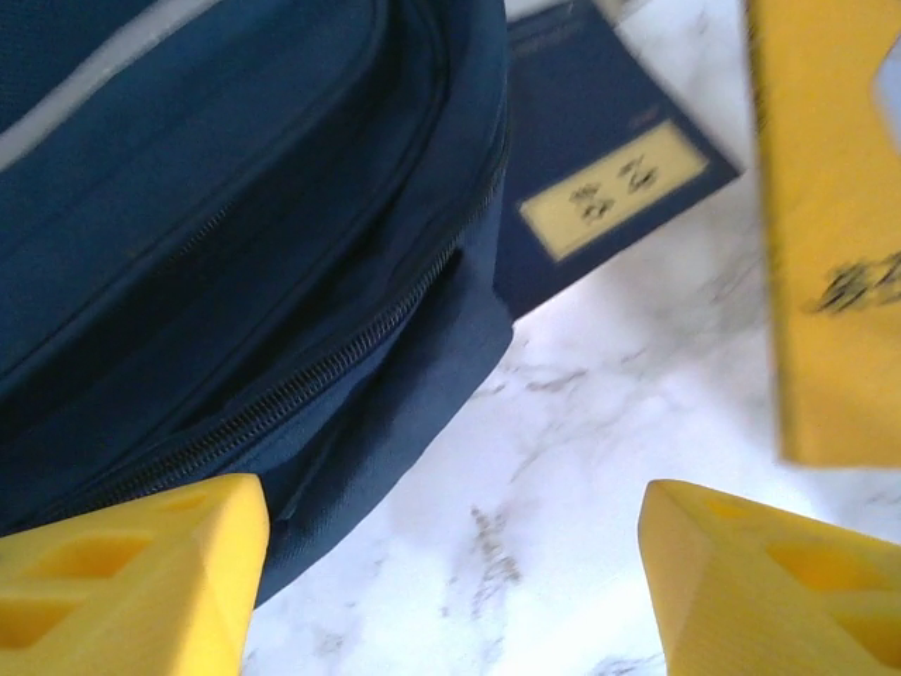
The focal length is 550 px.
- How far in the gripper's pointing direction does the plain navy book at x=606, y=169 lie beyond the fingertips?
- The forward offset of the plain navy book at x=606, y=169 from the gripper's fingertips along the tool axis is 7.8 in.
- tell me up or down in the wrist image to point at the plain navy book at x=606, y=169
- To aim directly at the plain navy book at x=606, y=169, the end effector must shift, in its own camera frame, up.
- need to line the fingers up with the plain navy book at x=606, y=169, which way, left or right?
- The plain navy book at x=606, y=169 is positioned to the gripper's right.
